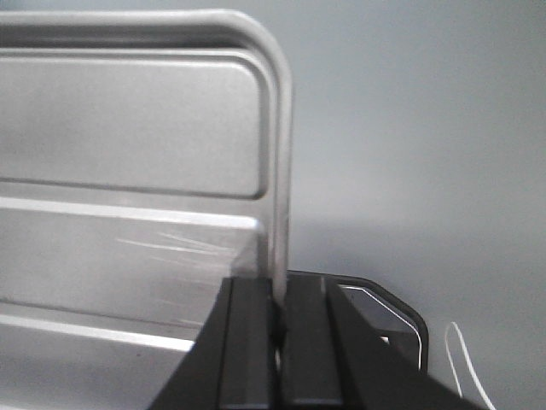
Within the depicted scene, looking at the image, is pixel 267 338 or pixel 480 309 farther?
pixel 480 309

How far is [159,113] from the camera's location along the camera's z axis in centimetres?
13.2

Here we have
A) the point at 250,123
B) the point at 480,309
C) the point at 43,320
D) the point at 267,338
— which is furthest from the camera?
the point at 480,309

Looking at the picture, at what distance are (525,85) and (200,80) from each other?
3.497 ft

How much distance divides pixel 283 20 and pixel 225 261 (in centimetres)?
105.5

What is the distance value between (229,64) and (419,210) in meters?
0.908

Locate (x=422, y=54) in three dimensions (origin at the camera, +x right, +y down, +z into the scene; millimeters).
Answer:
(360, -328, 1017)

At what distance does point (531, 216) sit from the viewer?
3.068 feet

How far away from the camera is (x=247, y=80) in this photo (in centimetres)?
12.6

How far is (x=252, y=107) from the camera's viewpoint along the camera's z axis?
12.8cm

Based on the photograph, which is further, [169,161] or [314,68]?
[314,68]

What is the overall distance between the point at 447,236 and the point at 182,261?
2.983 ft

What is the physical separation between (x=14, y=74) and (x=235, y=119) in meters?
0.077

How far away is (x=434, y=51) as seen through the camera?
3.324 feet

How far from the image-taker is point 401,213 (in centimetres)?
96.7

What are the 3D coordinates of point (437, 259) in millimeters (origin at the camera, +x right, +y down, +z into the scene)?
(364, 153, 935)

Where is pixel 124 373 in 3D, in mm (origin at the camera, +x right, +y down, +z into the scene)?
(-55, 68, 157)

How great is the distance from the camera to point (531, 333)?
2.972 ft

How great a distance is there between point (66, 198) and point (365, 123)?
92.5cm

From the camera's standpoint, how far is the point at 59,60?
13.6cm

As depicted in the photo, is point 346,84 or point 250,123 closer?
point 250,123

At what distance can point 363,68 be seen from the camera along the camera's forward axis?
40.69 inches

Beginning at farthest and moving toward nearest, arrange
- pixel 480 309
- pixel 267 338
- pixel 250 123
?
pixel 480 309 → pixel 250 123 → pixel 267 338
